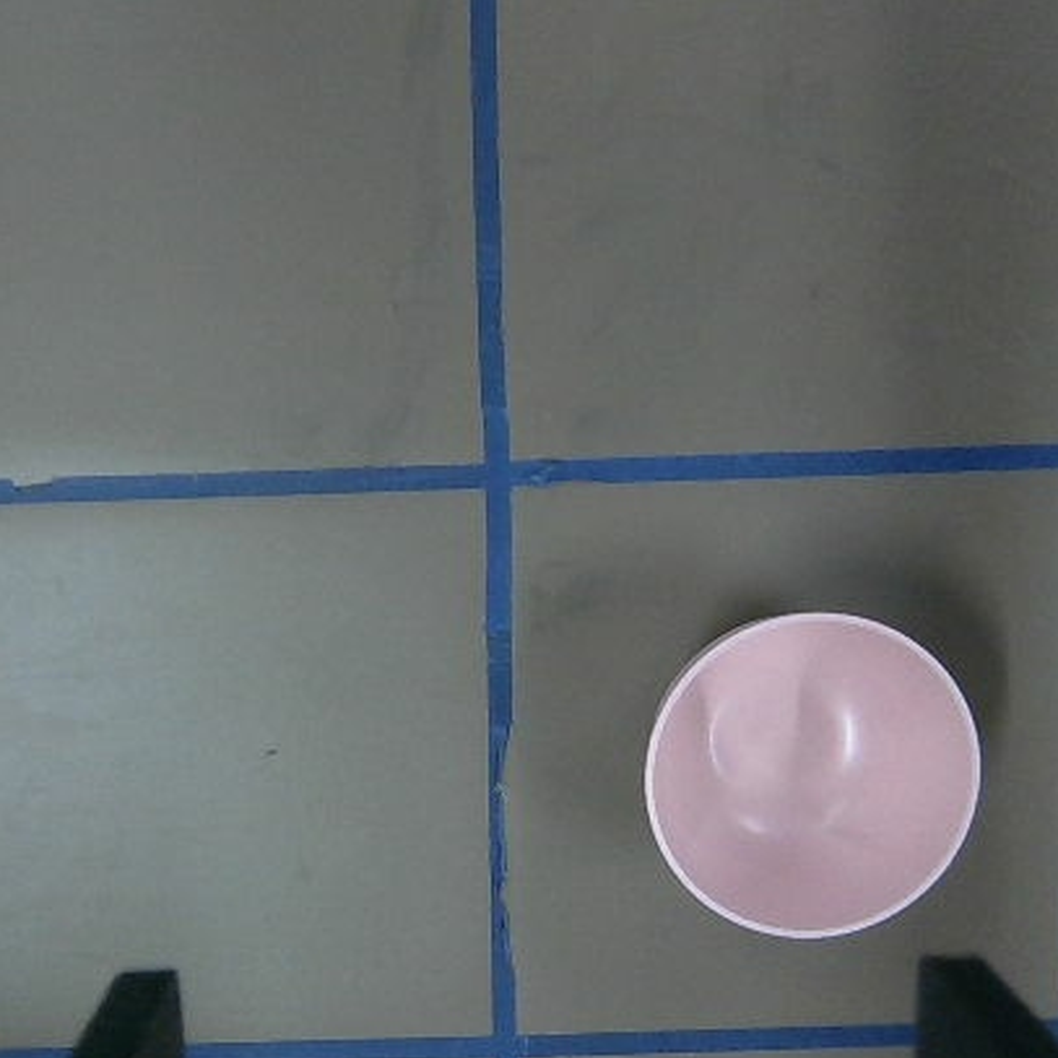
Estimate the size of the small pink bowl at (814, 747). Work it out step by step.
Actual size ≈ 12.2 cm
Opposite edges: (645, 775), (978, 775)
Size in pixels = 978 − 645 = 333 px
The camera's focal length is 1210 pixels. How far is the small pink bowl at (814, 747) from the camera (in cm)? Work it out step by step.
Distance from the camera = focal length × actual size / size in pixels = 1210 × 12.2 / 333 = 44.3 cm
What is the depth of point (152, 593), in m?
0.480
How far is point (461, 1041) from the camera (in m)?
0.506
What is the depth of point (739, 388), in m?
0.470
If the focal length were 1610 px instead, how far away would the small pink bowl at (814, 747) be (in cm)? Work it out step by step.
Distance from the camera = focal length × actual size / size in pixels = 1610 × 12.2 / 333 = 59.0 cm
